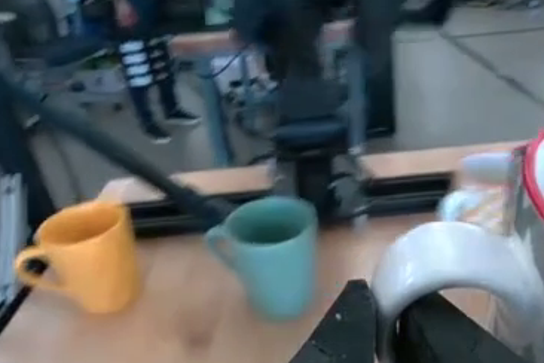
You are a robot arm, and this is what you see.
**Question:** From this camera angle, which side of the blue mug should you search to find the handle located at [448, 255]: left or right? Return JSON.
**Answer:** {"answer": "right"}

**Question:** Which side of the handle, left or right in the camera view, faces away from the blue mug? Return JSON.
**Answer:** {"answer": "right"}

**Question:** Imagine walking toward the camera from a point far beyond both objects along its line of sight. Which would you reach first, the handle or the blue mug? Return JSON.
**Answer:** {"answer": "the blue mug"}

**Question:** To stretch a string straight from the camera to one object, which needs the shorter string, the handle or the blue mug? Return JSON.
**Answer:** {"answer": "the handle"}

